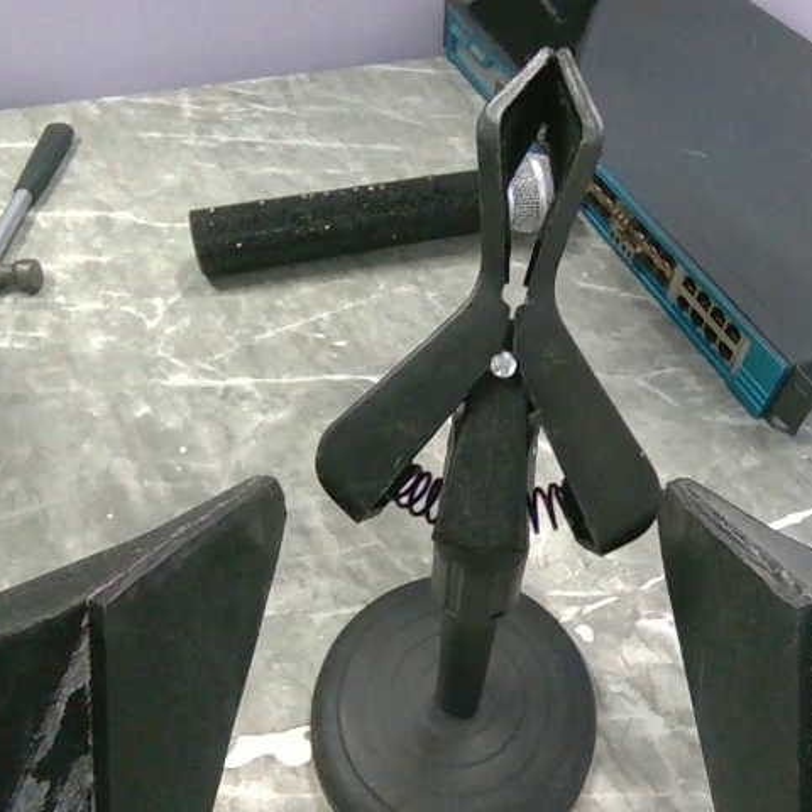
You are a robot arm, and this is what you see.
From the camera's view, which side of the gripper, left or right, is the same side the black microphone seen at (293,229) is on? left
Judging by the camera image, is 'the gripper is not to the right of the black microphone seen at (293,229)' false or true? false
